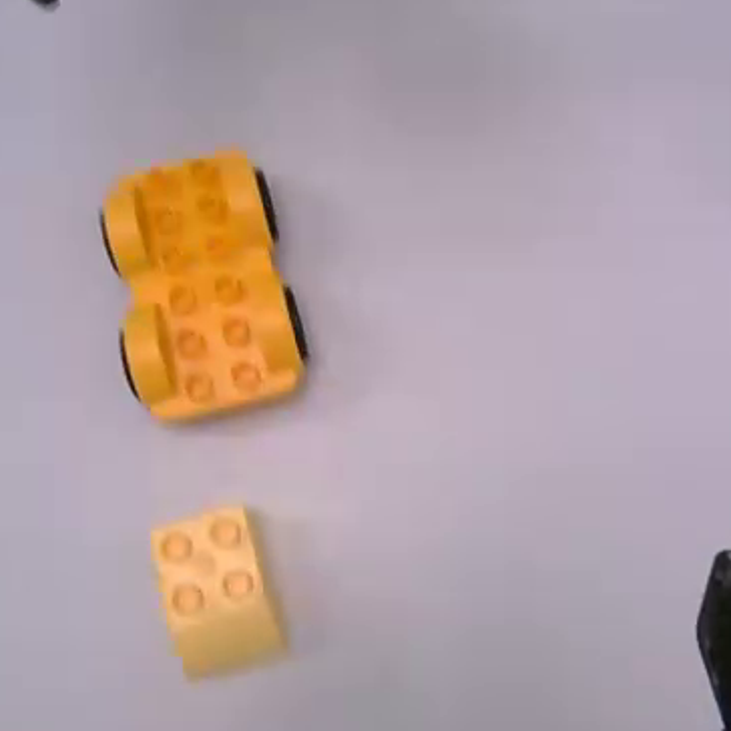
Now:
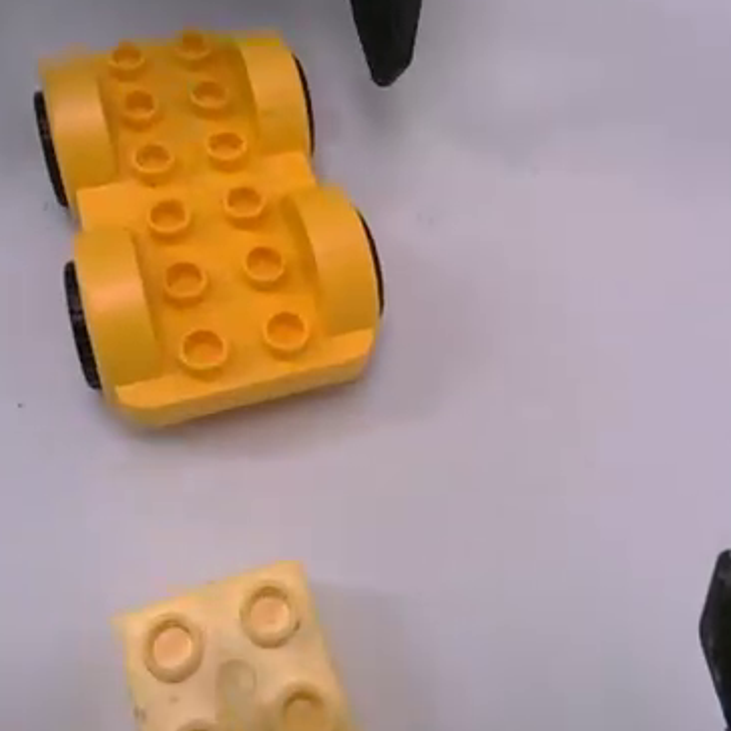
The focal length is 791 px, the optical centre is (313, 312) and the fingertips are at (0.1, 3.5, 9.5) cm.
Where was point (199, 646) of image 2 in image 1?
[189, 546]
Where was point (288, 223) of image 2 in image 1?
[249, 302]
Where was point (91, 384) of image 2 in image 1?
[137, 399]
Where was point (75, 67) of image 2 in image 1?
[122, 192]
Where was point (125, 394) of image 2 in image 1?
[155, 409]
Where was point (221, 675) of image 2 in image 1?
[200, 561]
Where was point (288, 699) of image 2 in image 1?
[232, 576]
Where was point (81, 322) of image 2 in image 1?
[127, 367]
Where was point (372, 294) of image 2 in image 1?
[292, 355]
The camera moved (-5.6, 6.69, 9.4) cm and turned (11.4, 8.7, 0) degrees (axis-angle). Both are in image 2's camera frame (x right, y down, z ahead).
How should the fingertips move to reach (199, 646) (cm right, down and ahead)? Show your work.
Same point in image 1: (189, 546)
Lens distortion: small
Without the rotation = (189, 546) rotated by (-11.4, -8.7, 0) degrees = (45, 744)
Disparity in x = 45 - 199 = -154 px
Pixels from centre = 45 - 313 = -268 px
Depth = (focal length * move right - pixels from centre * move ahead) / disparity = (791 * (-5.6) - (-268) * 9.4) / (-154) = (-4429.6 - (-2519.2)) / (-154) = -1910.4 / (-154) = 12.4 cm
Right of the camera = (x - centre x) * depth / focal length = (199 - 313) * 12.4 / 791 = -1.8 cm
Down from the camera = (y - centre y) * depth / focal length = (646 - 312) * 12.4 / 791 = 5.2 cm
From the fingertips = (right, down, depth) - fingertips = (-1.8, 5.2, 12.4) - (0.1, 3.5, 9.5) = (-1.9, 1.7, 2.9) cm
Between the fingers? no
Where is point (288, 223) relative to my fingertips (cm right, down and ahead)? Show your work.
Same point in image 1: (249, 302)
Lens distortion: small
Without the rotation = (249, 302) rotated by (-11.4, -8.7, 0) degrees = (123, 463)
Disparity in y = 463 - 223 = 240 px
Pixels from centre = 463 - 312 = 151 px
Depth = (focal length * move down - pixels from centre * move ahead) / disparity = (791 * 6.69 - 151 * 9.4) / 240 = (5291.79 - 1419.4) / 240 = 3872.39 / 240 = 16.1 cm
Right of the camera = (x - centre x) * depth / focal length = (288 - 313) * 16.1 / 791 = -0.5 cm
Down from the camera = (y - centre y) * depth / focal length = (223 - 312) * 16.1 / 791 = -1.8 cm
From the fingertips = (right, down, depth) - fingertips = (-0.5, -1.8, 16.1) - (0.1, 3.5, 9.5) = (-0.6, -5.3, 6.6) cm
Between the fingers? no
